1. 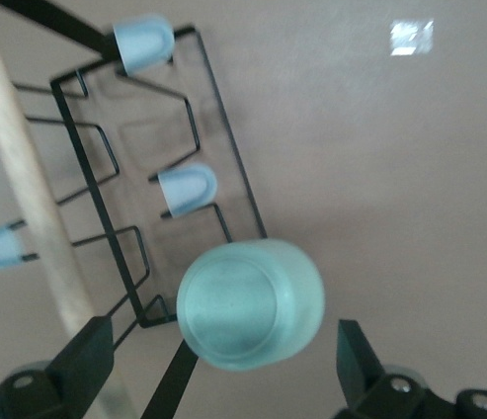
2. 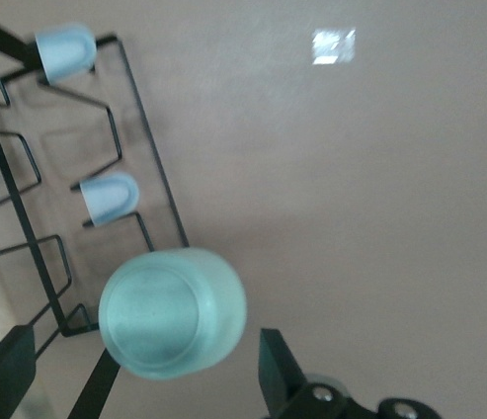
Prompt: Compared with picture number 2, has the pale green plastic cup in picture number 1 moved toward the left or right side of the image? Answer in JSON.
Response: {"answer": "right"}

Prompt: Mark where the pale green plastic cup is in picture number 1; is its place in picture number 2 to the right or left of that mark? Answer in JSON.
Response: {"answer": "left"}

